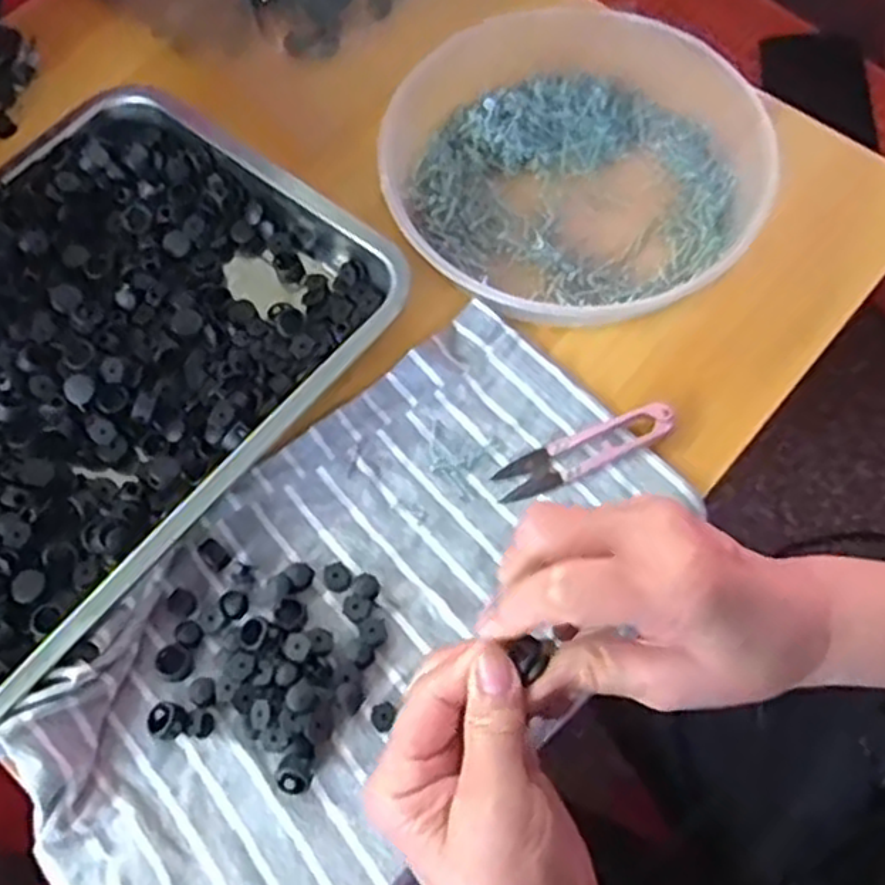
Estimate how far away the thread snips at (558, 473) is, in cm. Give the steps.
Opposite edges: (493, 481), (670, 405)
Real size ≈ 10.4 cm
Size in pixels = √((670 − 493)² + (481 − 405)²) = 193 px
Focal length ≈ 910 px
Depth = focal length × real size / size in pixels = 910 × 10.4 / 193 = 49.0 cm
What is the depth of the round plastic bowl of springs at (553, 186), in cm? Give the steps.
Opposite edges: (379, 166), (781, 166)
Real size ≈ 24.4 cm
Size in pixels = 781 − 379 = 402 px
Depth = focal length × real size / size in pixels = 910 × 24.4 / 402 = 55.2 cm
